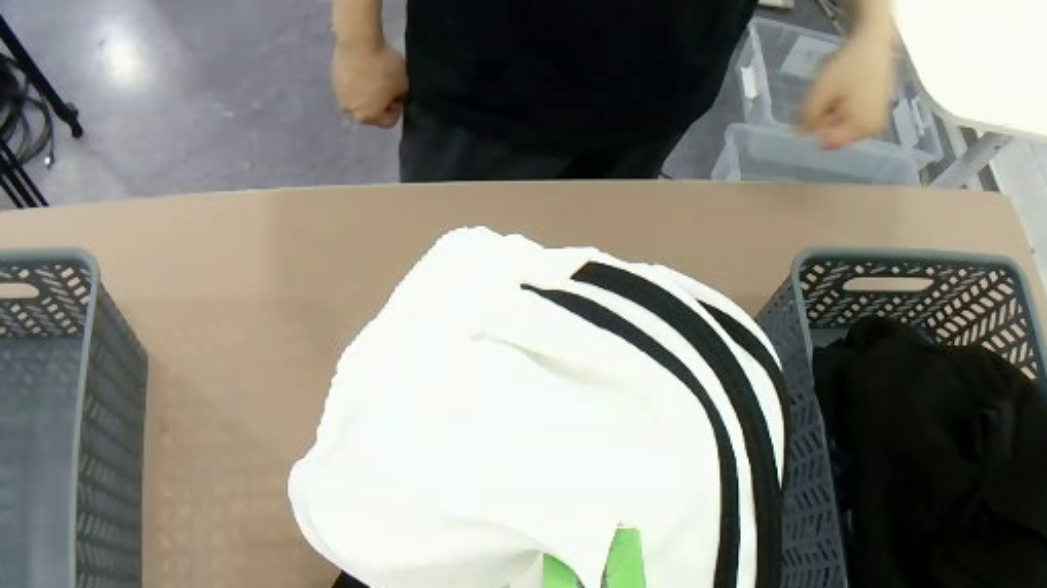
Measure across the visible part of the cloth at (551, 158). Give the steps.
Physical size ≈ 28.9 cm
Edge pixels: (402, 140), (658, 172)
Apparent size = √((658 − 402)² + (172 − 140)²) = 258 px
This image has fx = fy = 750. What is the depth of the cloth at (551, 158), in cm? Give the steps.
Depth = focal length × physical size / apparent size = 750 × 28.9 / 258 = 84.0 cm
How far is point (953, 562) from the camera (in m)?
0.39
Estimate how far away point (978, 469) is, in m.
0.37
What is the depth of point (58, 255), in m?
0.37
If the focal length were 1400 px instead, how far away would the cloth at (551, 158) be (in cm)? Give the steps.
Depth = focal length × physical size / apparent size = 1400 × 28.9 / 258 = 156.8 cm
